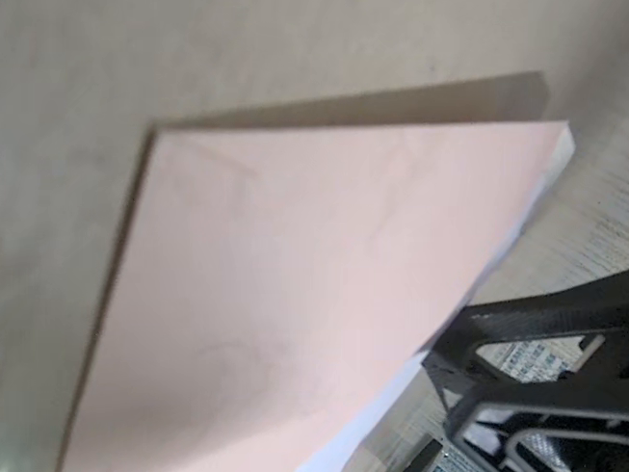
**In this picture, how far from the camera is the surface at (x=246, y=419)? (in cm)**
10.5 cm.

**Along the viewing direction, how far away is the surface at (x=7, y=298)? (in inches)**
1.8 in.

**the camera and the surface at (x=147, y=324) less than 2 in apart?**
No.

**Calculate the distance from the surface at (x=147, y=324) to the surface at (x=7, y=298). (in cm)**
2.0 cm.

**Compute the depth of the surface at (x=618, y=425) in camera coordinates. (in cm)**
15.6 cm.

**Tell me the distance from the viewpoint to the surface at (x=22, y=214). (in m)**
0.043 m.

